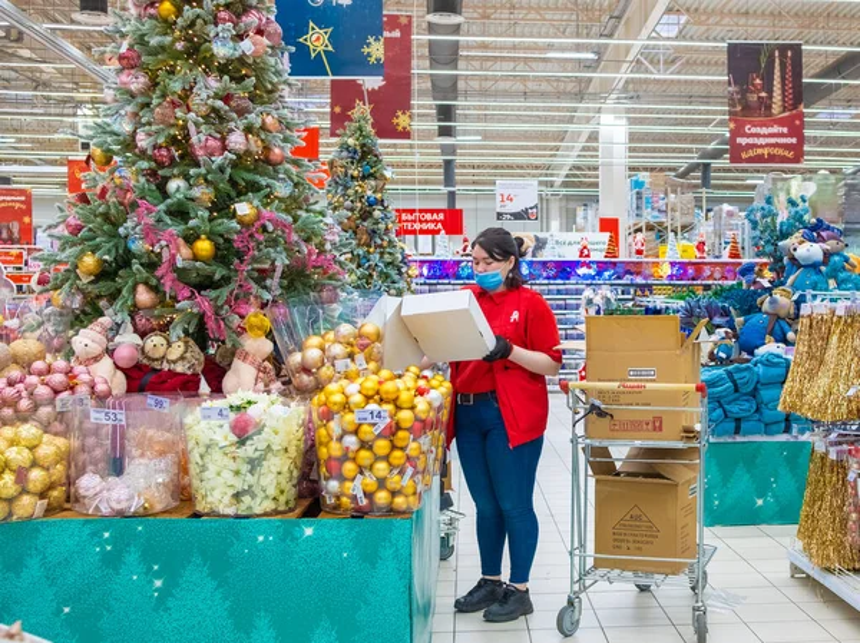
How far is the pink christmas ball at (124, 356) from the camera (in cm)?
286.5
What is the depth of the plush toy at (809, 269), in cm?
555.1
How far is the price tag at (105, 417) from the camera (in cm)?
245.3
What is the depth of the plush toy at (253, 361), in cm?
292.6
